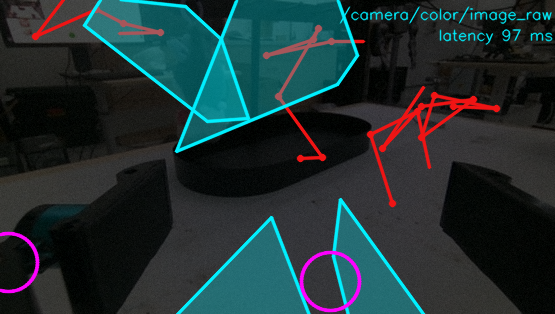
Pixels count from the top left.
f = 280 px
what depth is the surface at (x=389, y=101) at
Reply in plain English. The camera is 3.95 m from the surface at (x=389, y=101).
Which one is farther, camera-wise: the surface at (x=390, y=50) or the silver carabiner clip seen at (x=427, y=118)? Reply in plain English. The more distant is the surface at (x=390, y=50).
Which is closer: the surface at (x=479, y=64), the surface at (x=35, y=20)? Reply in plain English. Going with the surface at (x=35, y=20).
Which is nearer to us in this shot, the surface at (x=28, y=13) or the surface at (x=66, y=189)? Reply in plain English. The surface at (x=66, y=189) is the nearer one.
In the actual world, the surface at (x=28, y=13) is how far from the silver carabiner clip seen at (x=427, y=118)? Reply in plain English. Approximately 1.62 m.
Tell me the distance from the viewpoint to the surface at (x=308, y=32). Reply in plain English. Depth: 3.35 m.
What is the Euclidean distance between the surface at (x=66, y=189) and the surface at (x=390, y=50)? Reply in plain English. Roughly 4.20 m.
